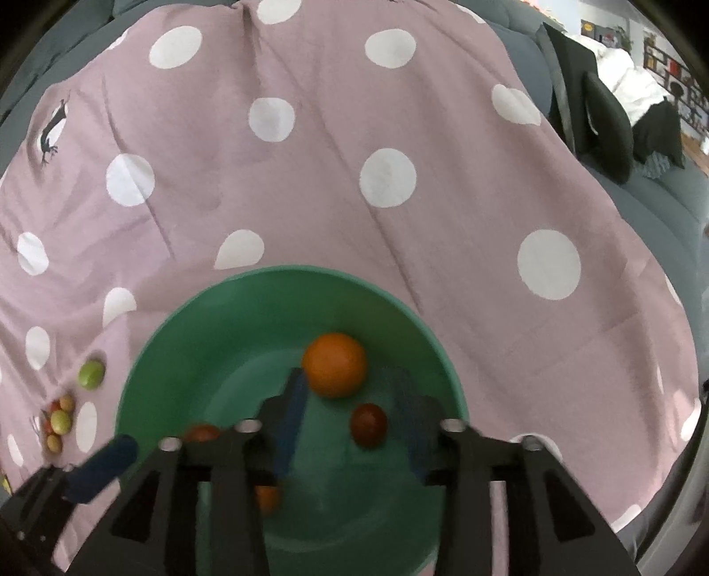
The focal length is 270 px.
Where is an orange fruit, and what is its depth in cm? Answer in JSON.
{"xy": [333, 363], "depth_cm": 17.1}
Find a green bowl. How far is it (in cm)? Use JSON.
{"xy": [355, 512], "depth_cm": 14.2}
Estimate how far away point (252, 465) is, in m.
0.06
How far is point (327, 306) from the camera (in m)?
0.18
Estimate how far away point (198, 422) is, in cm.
17.9
